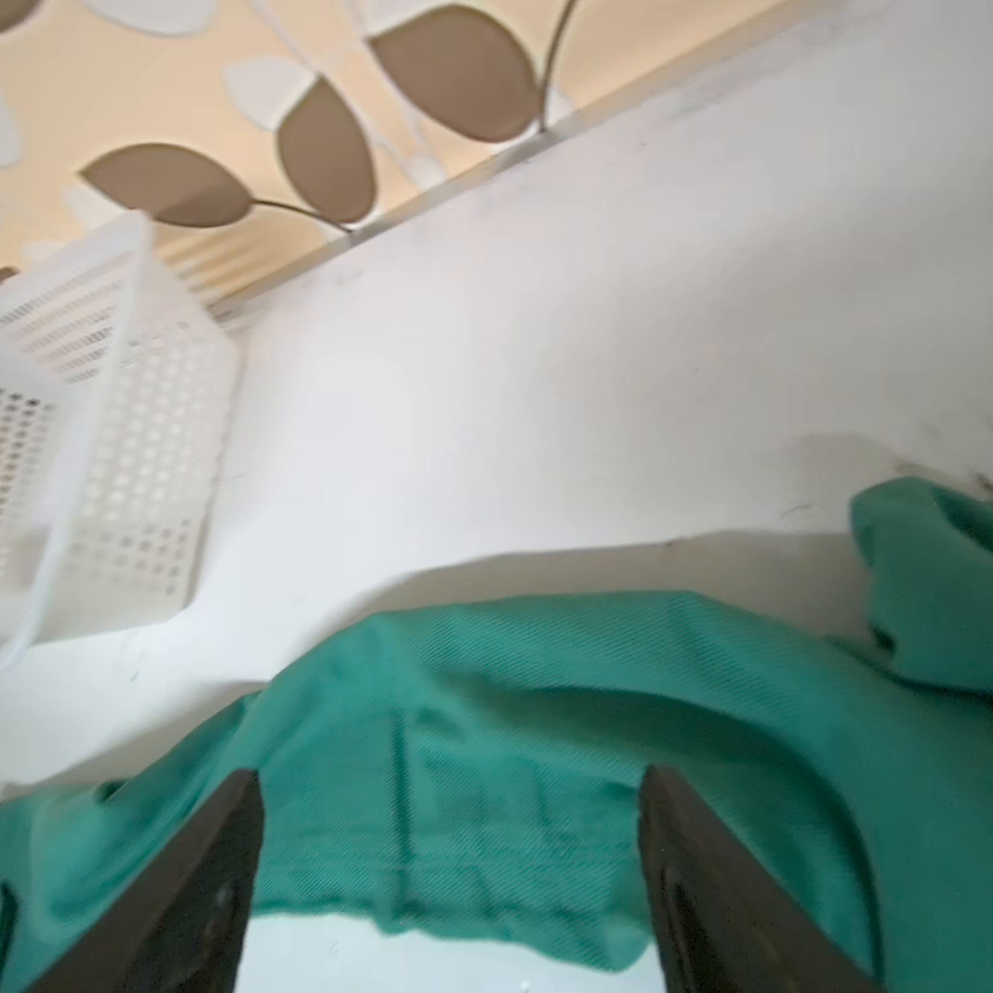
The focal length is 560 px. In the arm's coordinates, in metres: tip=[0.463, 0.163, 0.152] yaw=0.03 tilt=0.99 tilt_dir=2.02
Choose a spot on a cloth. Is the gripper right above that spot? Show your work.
Cloth: at (668, 688)
Spot straight below the gripper: (622, 769)
Offset right in the image ≈ 0.018 m
Offset up in the image ≈ 0.023 m
Image right, in the arm's axes = (cos(yaw), sin(yaw)) = (cos(0.03), sin(0.03)) = (1.000, 0.030)
Image up, in the arm's axes = (-sin(yaw), cos(yaw)) = (-0.030, 1.000)
Move = offset right · image right + offset up · image up = 0.018 · (1.000, 0.030) + 0.023 · (-0.030, 1.000) = (0.017, 0.024) m
Goal = tip + move = (0.463, 0.163) + (0.017, 0.024) = (0.480, 0.187) m
Distance to move = √(0.017² + 0.024²) = 0.029 m
Lined up (within 0.02 m)? 0.029 ≥ 0.02, so no
